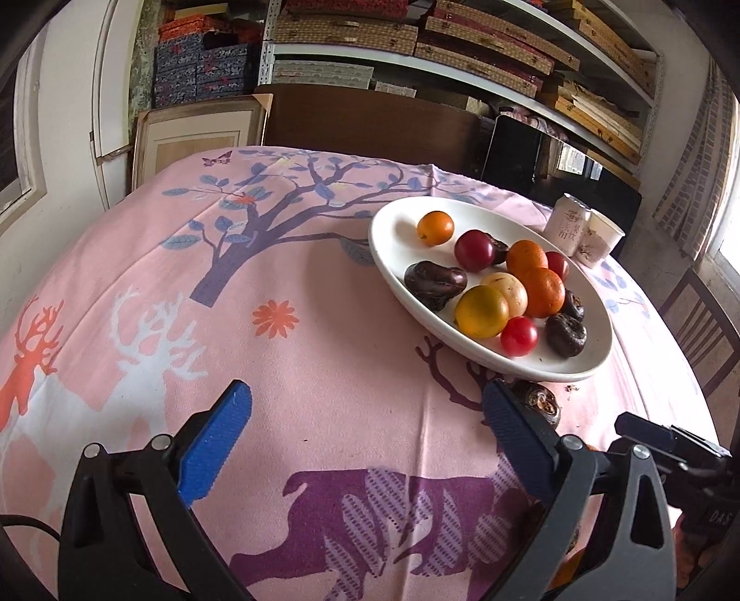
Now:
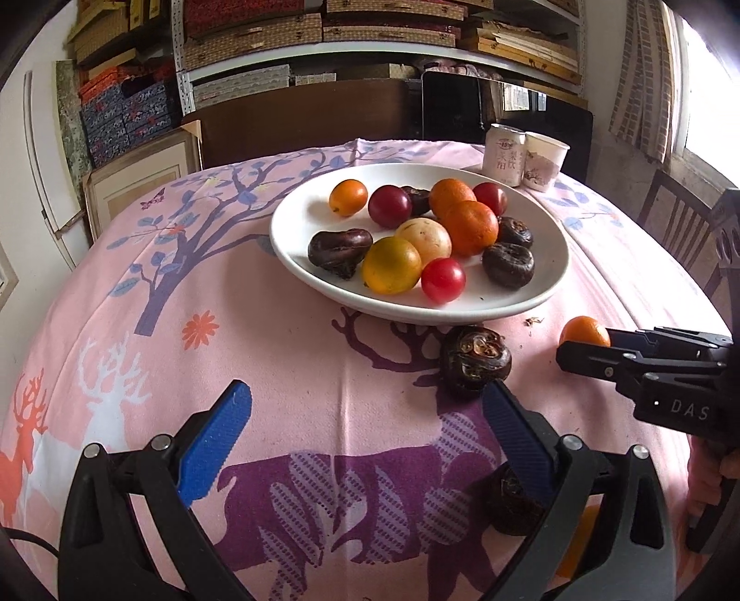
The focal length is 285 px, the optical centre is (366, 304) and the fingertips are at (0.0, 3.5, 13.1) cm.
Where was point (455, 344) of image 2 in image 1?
[524, 396]
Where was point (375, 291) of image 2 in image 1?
[464, 331]
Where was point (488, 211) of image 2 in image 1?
[560, 283]
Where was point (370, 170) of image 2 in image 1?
[453, 206]
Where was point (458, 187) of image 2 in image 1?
[538, 252]
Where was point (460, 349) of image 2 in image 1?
[528, 402]
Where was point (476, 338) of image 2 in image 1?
[540, 394]
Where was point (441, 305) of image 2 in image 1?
[512, 358]
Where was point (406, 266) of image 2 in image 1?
[500, 318]
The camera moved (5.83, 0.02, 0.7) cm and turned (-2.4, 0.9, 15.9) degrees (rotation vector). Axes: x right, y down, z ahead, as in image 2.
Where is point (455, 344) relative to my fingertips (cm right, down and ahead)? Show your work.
Match in image 1: (524, 396)
Lens distortion: too large to triangulate
Estimated depth ≈ 14.4 cm
Right of the camera ≈ 4.7 cm
Down from the camera ≈ 2.1 cm
From the fingertips = (right, down, depth) - fingertips = (4.7, 2.1, 14.4) - (0.0, 3.5, 13.1) = (4.7, -1.4, 1.3) cm
Is that point where the fingertips would close? no
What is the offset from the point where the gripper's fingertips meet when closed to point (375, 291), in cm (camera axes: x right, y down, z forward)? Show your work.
Match in image 1: (464, 331)
Lens distortion: small
With the camera's turn undone = (464, 331) rotated by (2.4, -0.9, -15.9) degrees = (461, 292)
Disparity in x = 461 - 375 = 86 px
Pixels from centre = 461 - 366 = 95 px
Depth = (focal length · move right - pixels from centre · move ahead) / disparity = (285 · 5.83 - 95 · 0.7) / 86 = (1661.55 - 66.5) / 86 = 1595.05 / 86 = 18.5 cm
Right of the camera = (x - centre x) · depth / focal length = (375 - 366) · 18.5 / 285 = 0.6 cm
Down from the camera = (y - centre y) · depth / focal length = (291 - 304) · 18.5 / 285 = -0.8 cm
From the fingertips = (right, down, depth) - fingertips = (0.6, -0.8, 18.5) - (0.0, 3.5, 13.1) = (0.6, -4.3, 5.4) cm
Is that point where the fingertips would close? no
